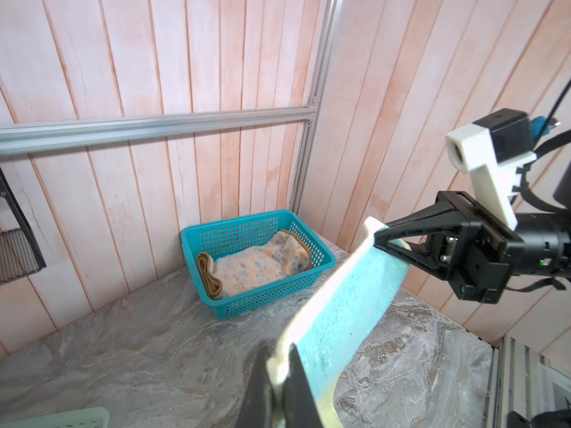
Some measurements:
Q: From the camera, how far is the peach paw-print towel located at (260, 266)? Answer in a sentence.
A: Measured from the camera, the peach paw-print towel located at (260, 266) is 0.679 meters away.
Q: Tell me the distance between the camera and the spot at (262, 320). Answer in a sentence.
A: The range from the camera to the spot at (262, 320) is 0.574 meters.
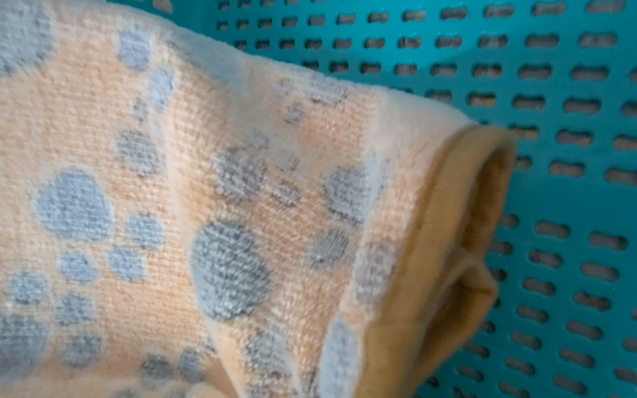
Q: From the camera, how far is the spot at (292, 208)? Answer in a sentence.
A: Measured from the camera, the spot at (292, 208) is 0.108 meters away.
Q: Tell me the distance between the camera and the spot at (299, 268). Answer in a sentence.
A: The range from the camera to the spot at (299, 268) is 0.103 meters.
